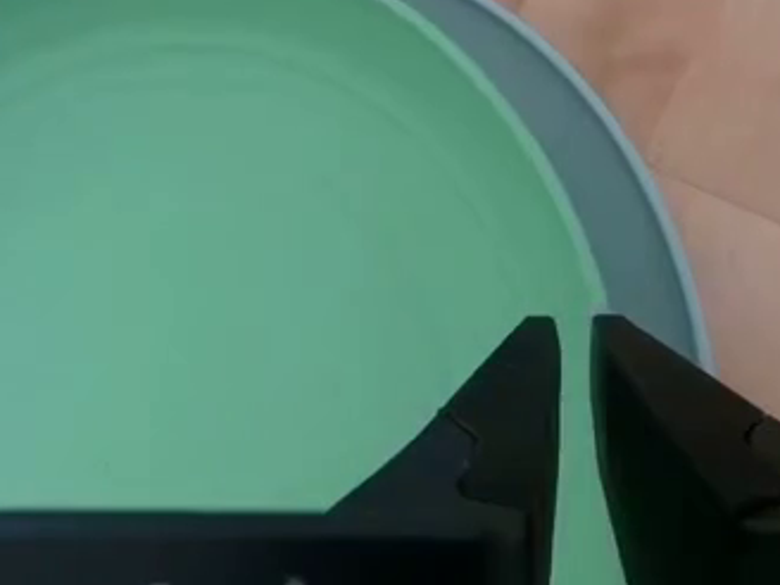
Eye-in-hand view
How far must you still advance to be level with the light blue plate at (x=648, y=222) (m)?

Around 0.06 metres forward.

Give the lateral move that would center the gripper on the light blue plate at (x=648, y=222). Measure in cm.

That's 2 centimetres to the right.

